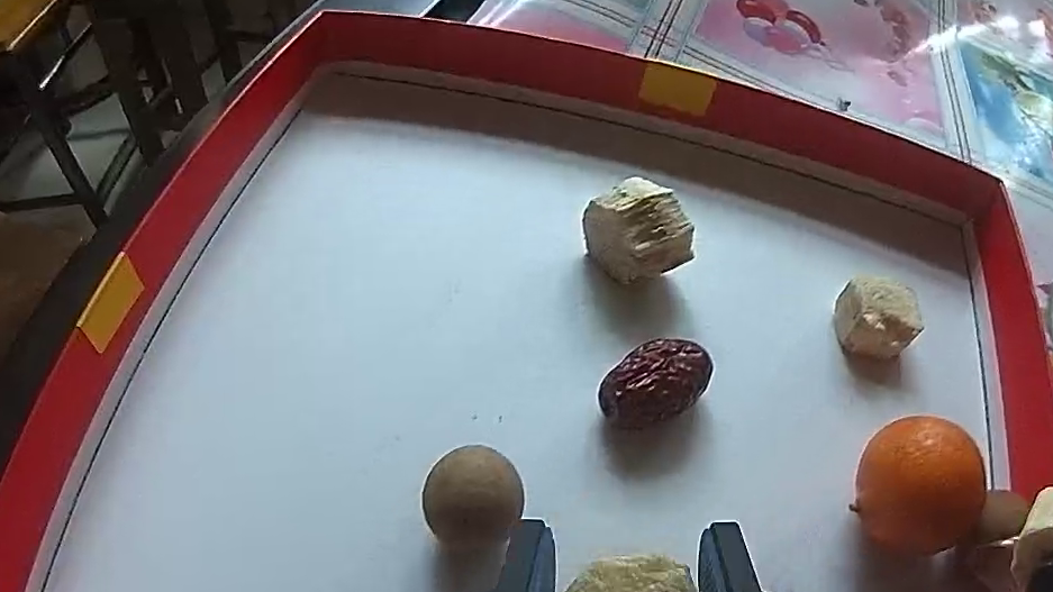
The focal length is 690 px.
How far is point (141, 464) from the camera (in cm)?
15.0
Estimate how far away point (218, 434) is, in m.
0.159
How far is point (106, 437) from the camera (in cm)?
15.1
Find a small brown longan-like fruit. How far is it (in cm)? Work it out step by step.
Position in the image: (472, 497)
Edge pixels: (421, 494), (524, 494)
Apparent size = 524 - 421 = 103 px
Physical size ≈ 2.2 cm
Distance = focal length × physical size / apparent size = 690 × 2.2 / 103 = 14.7 cm
